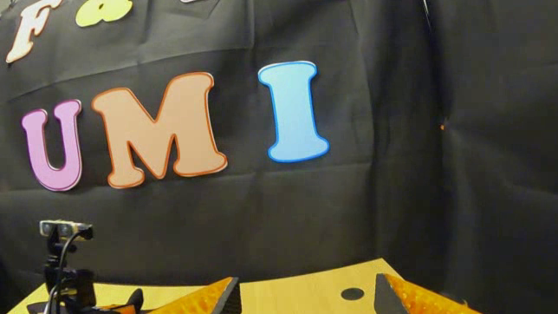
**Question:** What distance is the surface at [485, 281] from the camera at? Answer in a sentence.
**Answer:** The surface at [485, 281] sits about 61.6 cm away.

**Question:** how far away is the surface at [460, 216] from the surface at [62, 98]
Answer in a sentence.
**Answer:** It comes to 131.1 cm.

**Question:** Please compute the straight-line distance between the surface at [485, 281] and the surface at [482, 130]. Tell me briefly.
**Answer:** ~51.7 cm

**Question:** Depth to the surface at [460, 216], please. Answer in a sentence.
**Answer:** That's 73.4 cm.

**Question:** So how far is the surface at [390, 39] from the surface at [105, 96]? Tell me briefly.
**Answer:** Just about 85.4 cm.

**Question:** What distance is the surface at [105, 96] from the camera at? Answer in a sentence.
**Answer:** The camera is 70.4 cm from the surface at [105, 96].

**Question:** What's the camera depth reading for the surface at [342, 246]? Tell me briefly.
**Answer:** 76.8 cm from the camera.

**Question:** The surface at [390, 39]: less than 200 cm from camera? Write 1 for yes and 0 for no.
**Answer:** 1

